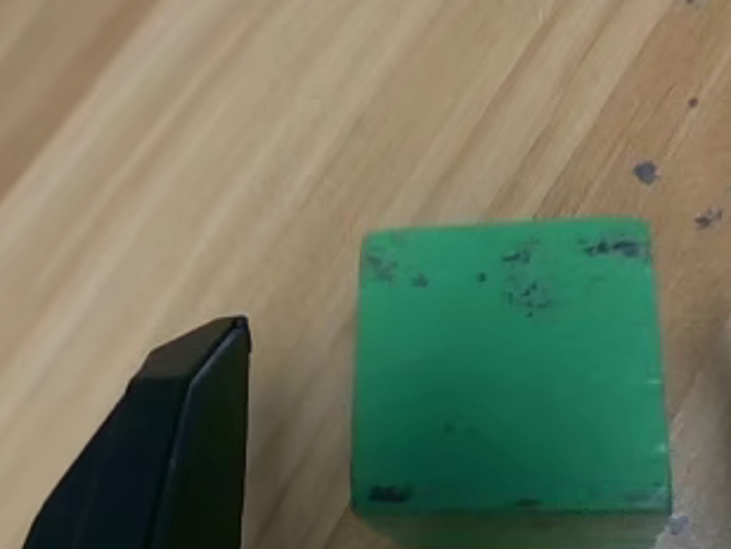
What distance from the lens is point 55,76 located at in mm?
205

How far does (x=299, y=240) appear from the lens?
0.581ft

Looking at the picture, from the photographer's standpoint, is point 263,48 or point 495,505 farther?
point 263,48

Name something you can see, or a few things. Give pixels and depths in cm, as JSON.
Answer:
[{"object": "green block", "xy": [514, 384], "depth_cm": 11.7}]

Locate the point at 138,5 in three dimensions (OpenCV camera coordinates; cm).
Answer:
(-5.0, -5.9, 20.8)

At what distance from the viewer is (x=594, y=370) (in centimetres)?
11.6

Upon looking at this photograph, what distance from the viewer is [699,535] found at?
0.143m

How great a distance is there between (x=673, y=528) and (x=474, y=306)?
2.11 inches

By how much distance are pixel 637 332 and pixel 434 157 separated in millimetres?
72

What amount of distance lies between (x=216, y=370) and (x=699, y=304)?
0.090m

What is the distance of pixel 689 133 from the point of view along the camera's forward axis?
0.559ft

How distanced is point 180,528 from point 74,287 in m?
0.108

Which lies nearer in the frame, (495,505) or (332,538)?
(495,505)

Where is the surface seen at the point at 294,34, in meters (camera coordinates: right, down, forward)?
(-0.015, -0.050, 0.197)

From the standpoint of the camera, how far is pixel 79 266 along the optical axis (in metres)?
0.185

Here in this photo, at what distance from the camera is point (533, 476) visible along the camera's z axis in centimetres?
11.2

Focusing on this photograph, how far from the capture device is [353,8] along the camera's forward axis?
197 millimetres

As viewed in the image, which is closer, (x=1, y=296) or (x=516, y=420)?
(x=516, y=420)
